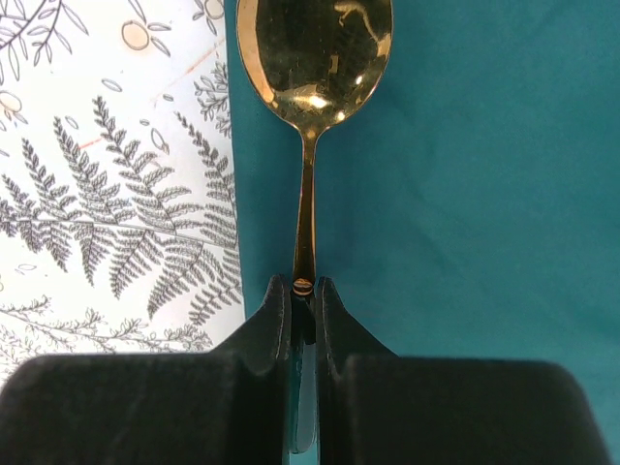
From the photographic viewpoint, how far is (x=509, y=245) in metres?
0.14

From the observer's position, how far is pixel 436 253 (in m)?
0.15

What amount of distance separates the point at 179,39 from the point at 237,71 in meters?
0.02

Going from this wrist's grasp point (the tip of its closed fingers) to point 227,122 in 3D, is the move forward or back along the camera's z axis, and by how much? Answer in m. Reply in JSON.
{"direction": "back", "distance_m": 0.019}

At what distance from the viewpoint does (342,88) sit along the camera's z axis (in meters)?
0.10

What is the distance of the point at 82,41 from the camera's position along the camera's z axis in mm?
121

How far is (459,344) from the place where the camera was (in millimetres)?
170

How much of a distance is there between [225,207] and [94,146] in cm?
5.2

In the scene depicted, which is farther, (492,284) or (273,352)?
(492,284)

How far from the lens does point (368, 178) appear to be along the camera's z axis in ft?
0.43

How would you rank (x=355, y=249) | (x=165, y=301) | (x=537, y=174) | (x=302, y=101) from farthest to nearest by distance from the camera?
(x=165, y=301) → (x=355, y=249) → (x=537, y=174) → (x=302, y=101)

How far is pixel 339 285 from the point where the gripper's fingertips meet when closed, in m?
0.02

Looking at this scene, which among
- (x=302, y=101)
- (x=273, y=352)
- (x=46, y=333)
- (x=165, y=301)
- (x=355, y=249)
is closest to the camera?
(x=273, y=352)

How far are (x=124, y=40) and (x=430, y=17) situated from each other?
94 mm

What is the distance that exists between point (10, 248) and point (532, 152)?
215 millimetres

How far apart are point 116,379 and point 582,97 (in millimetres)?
137

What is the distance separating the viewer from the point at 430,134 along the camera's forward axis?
123 millimetres

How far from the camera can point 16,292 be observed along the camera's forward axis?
0.18 metres

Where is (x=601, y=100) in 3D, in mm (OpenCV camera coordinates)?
(86, -40, 112)

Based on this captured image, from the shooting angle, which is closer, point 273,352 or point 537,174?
point 273,352

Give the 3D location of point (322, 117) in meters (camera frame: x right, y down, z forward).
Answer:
(0.003, -0.034, 0.108)

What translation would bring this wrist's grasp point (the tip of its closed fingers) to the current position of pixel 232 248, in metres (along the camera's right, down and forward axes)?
(-0.031, -0.014, 0.008)

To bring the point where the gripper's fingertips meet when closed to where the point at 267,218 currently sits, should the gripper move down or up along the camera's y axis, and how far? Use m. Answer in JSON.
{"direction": "up", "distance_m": 0.026}

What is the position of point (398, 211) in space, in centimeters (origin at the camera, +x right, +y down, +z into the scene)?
(3.2, -0.9, 13.8)

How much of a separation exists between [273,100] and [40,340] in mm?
189

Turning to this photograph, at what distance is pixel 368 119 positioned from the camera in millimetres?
122

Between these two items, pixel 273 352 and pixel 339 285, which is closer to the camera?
pixel 273 352
